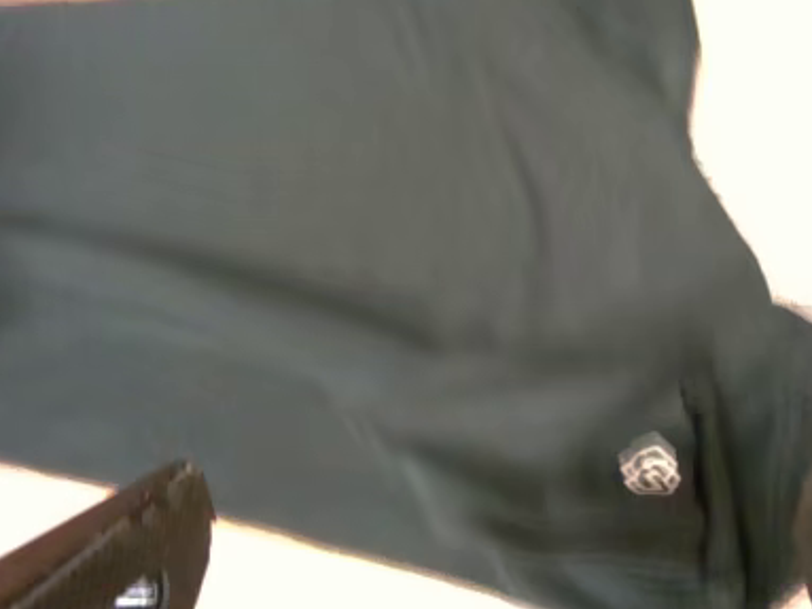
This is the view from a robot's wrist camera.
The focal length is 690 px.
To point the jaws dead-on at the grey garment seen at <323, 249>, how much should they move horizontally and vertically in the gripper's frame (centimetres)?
left 9.9 centimetres and down 8.3 centimetres

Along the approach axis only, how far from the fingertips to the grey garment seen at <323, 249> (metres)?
0.266 metres

